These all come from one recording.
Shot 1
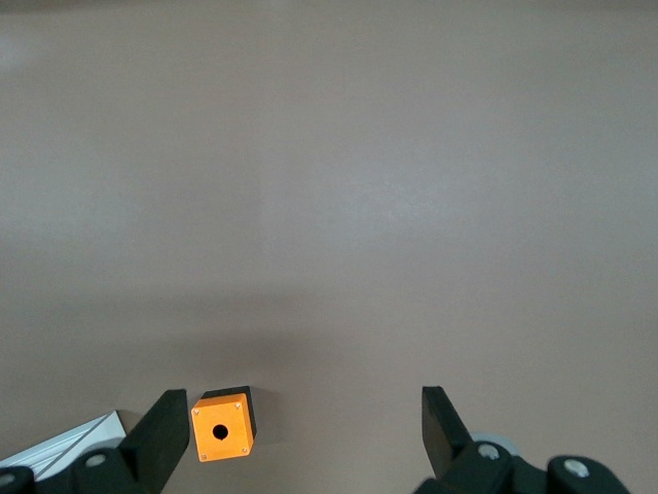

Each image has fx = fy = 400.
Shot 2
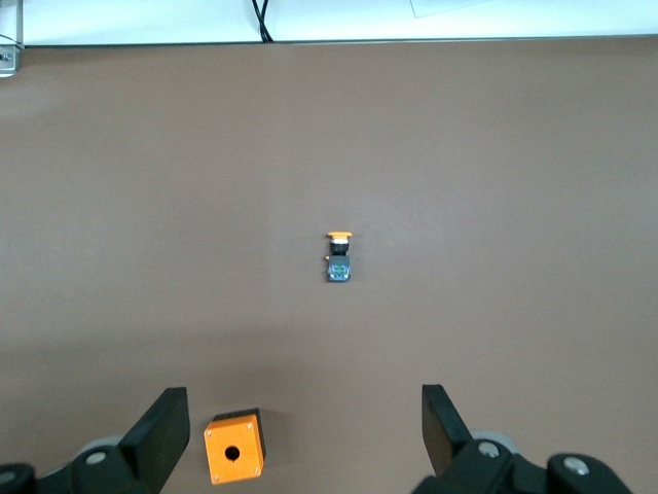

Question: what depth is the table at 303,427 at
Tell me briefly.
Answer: Approximately 0.633 m.

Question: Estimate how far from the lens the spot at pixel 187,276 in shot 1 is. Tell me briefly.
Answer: 0.606 m, roughly.

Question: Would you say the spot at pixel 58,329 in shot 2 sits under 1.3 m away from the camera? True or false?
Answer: true

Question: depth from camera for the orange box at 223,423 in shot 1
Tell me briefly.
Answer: Looks like 0.550 m.

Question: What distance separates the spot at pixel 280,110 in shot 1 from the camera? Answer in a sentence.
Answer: I'd estimate 0.601 m.

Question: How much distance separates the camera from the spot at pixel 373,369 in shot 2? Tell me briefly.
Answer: Estimated at 0.640 m.

